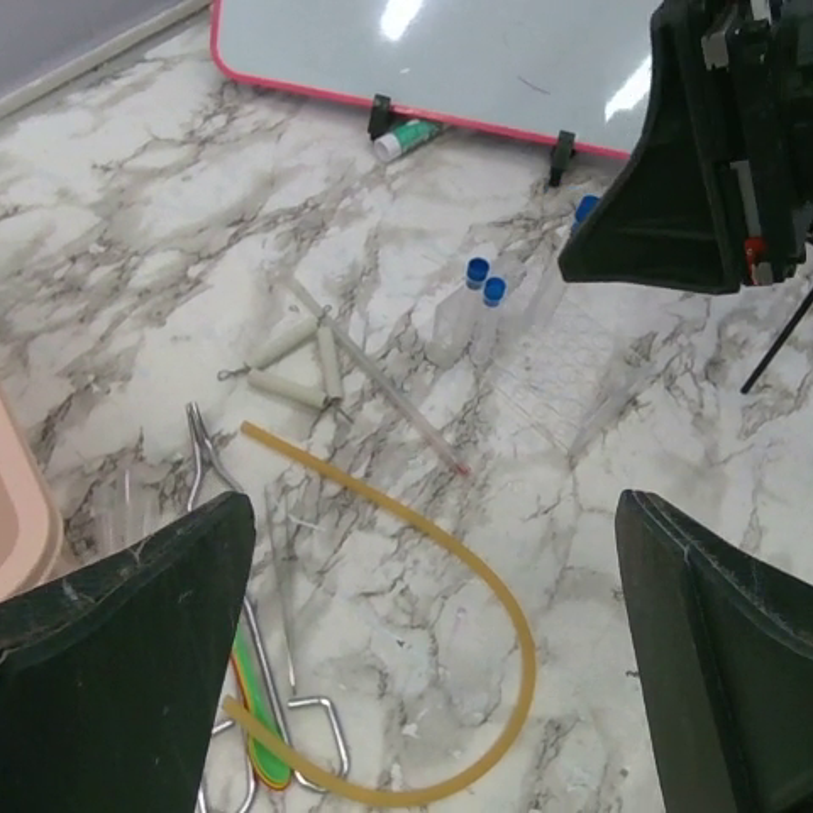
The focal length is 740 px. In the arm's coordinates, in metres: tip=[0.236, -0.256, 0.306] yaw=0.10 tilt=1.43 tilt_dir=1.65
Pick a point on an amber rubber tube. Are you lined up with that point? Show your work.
Amber rubber tube: pixel (400, 512)
Going straight down, the gripper lands at: (394, 733)
Offset right in the image ≈ -0.004 m
Offset up in the image ≈ 0.125 m
Image right, in the arm's axes = (cos(yaw), sin(yaw)) = (cos(0.10), sin(0.10)) = (0.995, 0.100)
Image up, in the arm's axes = (-sin(yaw), cos(yaw)) = (-0.100, 0.995)
Move = offset right * image right + offset up * image up = -0.004 * (0.995, 0.100) + 0.125 * (-0.100, 0.995) = (-0.016, 0.124) m
New position = tip + move = (0.236, -0.256) + (-0.016, 0.124) = (0.220, -0.132) m
Distance to move = sqrt((-0.016)^2 + 0.124^2) = 0.125 m
Lined up (within 0.02 m)? 0.125 >= 0.02, so no
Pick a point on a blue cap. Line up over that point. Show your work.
Blue cap: pixel (495, 288)
Going straight down, the gripper lands at: (394, 733)
Offset right in the image ≈ 0.045 m
Offset up in the image ≈ 0.235 m
Image right, in the arm's axes = (cos(yaw), sin(yaw)) = (cos(0.10), sin(0.10)) = (0.995, 0.100)
Image up, in the arm's axes = (-sin(yaw), cos(yaw)) = (-0.100, 0.995)
Move = offset right * image right + offset up * image up = 0.045 * (0.995, 0.100) + 0.235 * (-0.100, 0.995) = (0.021, 0.238) m
New position = tip + move = (0.236, -0.256) + (0.021, 0.238) = (0.257, -0.018) m
Distance to move = sqrt(0.021^2 + 0.238^2) = 0.239 m
Lined up before moving (within 0.02 m)? 0.239 >= 0.02, so no
